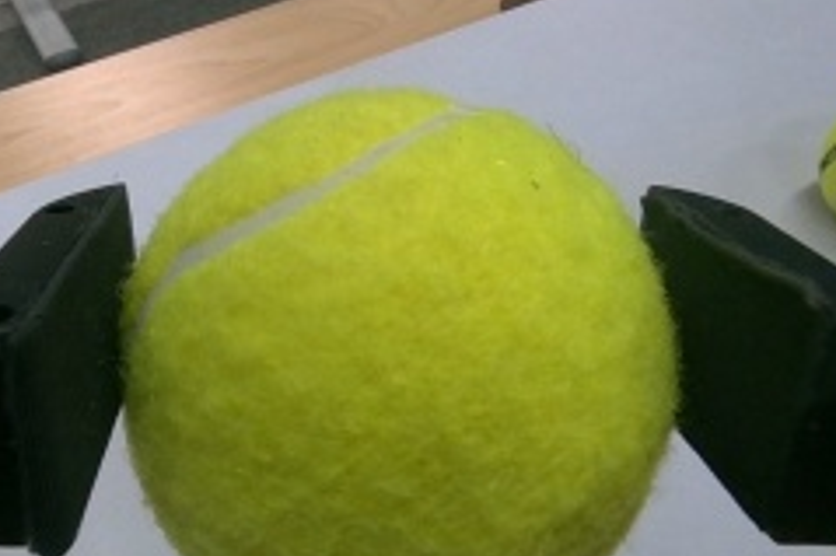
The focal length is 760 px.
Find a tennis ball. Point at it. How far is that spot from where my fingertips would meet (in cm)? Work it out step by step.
Where the fingertips would meet: pixel (369, 271), depth ~ 10.8 cm
Tennis ball: pixel (400, 340), depth ~ 7.4 cm
Ahead = object depth - fingertip depth = 7.4 - 10.8 = -3.4 cm
Right of the fingertips ~ 0.2 cm
Down from the fingertips ~ 0.8 cm
Straight-line distance = sqrt(ahead**2 + right**2 + down**2) = sqrt((-3.4)**2 + 0.2**2 + 0.8**2) = 3.5 cm
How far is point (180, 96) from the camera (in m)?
0.418
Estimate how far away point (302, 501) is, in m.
0.078
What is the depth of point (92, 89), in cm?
42.2
